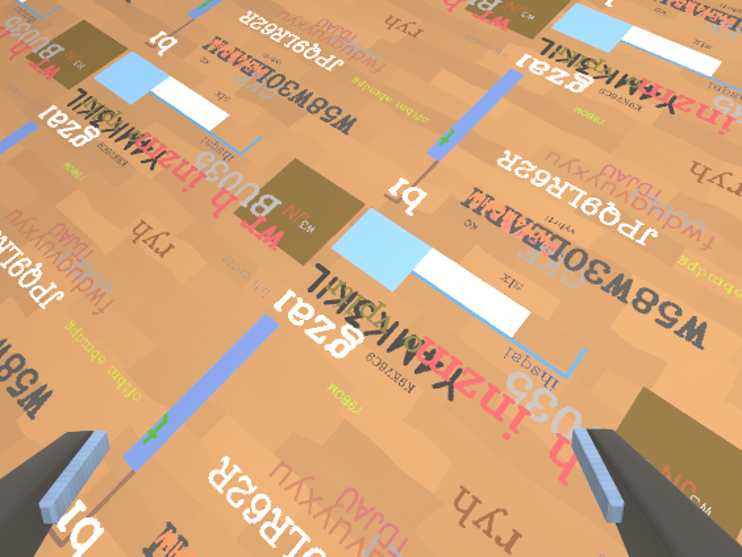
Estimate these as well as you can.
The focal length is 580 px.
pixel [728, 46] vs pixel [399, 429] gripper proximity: pixel [399, 429]
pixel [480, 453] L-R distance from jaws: 4.3 cm to the right
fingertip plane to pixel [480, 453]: 8.7 cm
